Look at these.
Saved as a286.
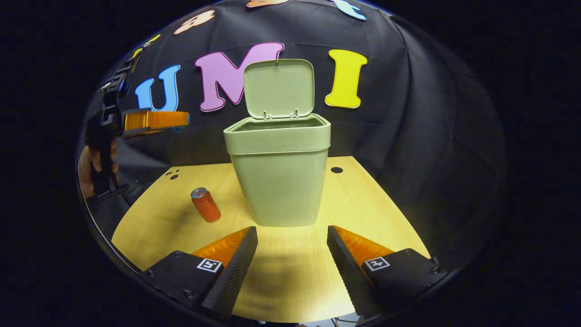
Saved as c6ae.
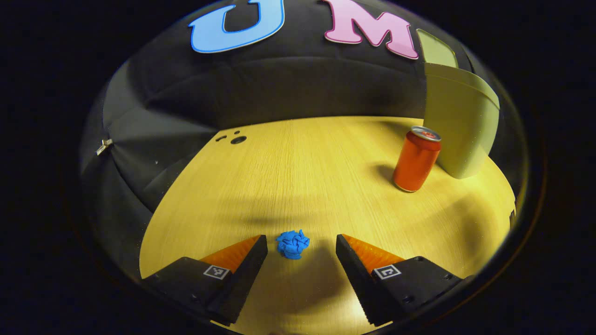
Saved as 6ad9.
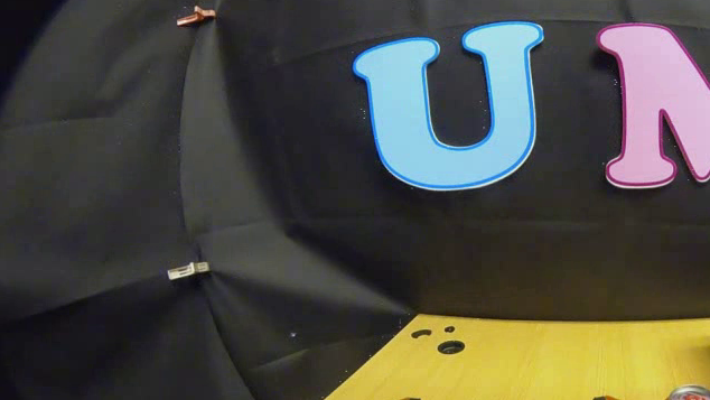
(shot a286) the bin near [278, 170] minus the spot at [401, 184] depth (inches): -13.6
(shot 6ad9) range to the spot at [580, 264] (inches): 20.6
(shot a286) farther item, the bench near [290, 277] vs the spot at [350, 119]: spot at [350, 119]
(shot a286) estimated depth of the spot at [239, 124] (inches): 12.8
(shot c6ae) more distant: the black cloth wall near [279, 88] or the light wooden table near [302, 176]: black cloth wall
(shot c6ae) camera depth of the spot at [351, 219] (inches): 7.6
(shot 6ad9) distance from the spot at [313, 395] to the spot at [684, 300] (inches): 34.4
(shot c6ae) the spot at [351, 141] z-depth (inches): 14.8
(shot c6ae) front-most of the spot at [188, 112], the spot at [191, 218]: spot at [191, 218]
